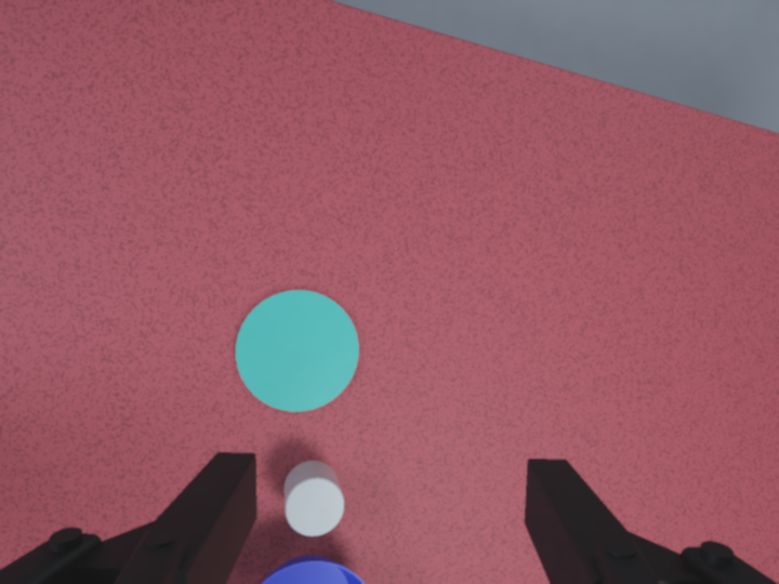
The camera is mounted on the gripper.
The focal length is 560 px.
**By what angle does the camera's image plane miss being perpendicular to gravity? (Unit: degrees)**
12°

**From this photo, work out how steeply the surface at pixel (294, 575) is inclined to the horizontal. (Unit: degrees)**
0°

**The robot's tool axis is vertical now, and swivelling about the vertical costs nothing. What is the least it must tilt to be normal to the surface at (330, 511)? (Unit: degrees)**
0°

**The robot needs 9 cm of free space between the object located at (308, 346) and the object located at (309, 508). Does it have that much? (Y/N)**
N

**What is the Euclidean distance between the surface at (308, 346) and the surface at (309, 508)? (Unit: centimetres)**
13 cm

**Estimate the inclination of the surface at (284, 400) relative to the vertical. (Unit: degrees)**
90°

